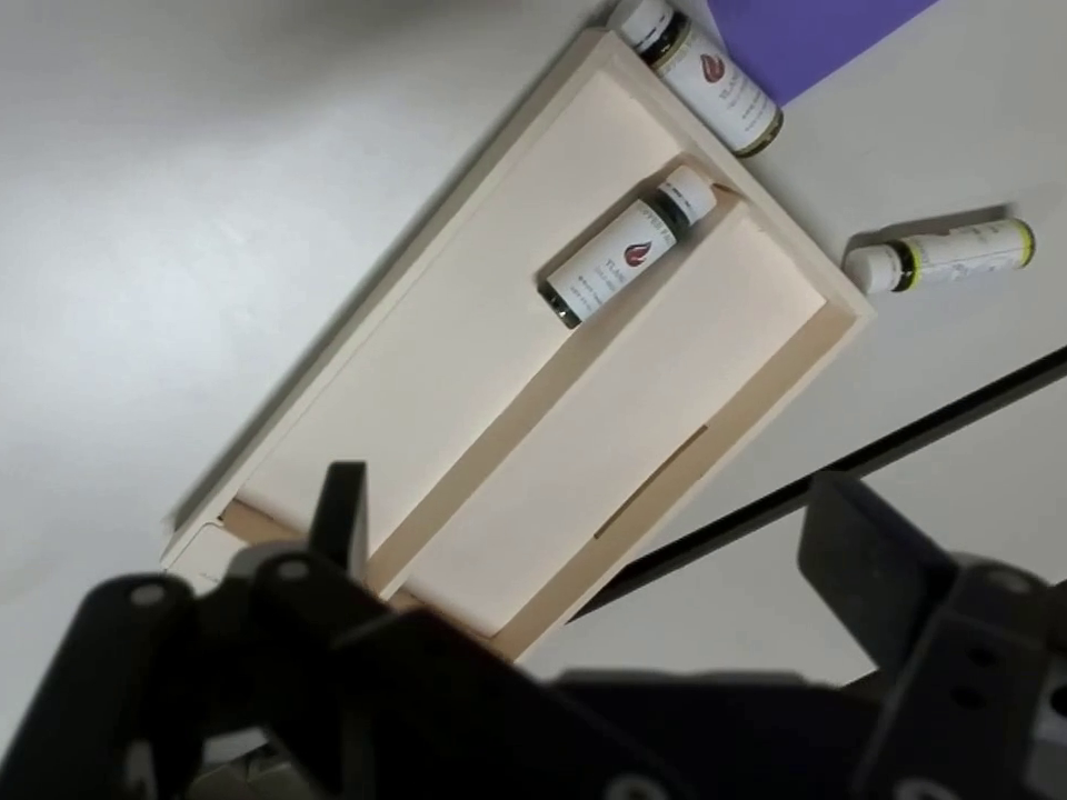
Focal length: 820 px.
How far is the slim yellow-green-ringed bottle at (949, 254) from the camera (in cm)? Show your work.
True size ≈ 8.3 cm
Edge pixels: (849, 275), (1033, 238)
Size in pixels = √((1033 - 849)² + (275 - 238)²) = 188 px
Distance = focal length · true size / size in pixels = 820 · 8.3 / 188 = 36.2 cm
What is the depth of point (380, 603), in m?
0.107
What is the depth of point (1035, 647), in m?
0.094
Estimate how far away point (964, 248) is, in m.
0.361
